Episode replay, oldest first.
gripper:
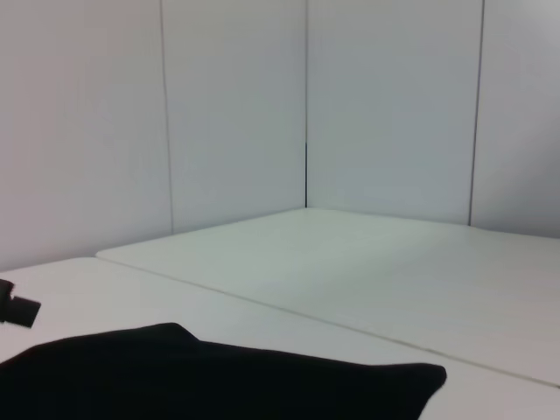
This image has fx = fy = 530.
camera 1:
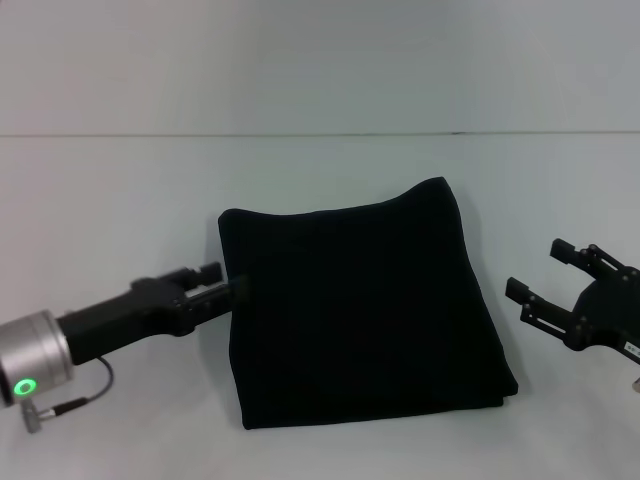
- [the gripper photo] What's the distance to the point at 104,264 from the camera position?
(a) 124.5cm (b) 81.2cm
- b
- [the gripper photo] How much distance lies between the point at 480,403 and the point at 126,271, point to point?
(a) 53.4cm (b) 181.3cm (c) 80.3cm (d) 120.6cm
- a
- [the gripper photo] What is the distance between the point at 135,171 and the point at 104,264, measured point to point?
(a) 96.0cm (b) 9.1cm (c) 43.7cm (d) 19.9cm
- d
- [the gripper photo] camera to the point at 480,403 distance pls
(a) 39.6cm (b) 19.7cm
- a
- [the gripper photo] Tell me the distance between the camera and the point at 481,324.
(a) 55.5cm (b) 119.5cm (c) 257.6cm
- a
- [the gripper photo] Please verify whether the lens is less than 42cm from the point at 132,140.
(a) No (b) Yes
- a
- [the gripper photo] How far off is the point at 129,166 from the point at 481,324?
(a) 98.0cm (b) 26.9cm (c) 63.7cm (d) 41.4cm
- c
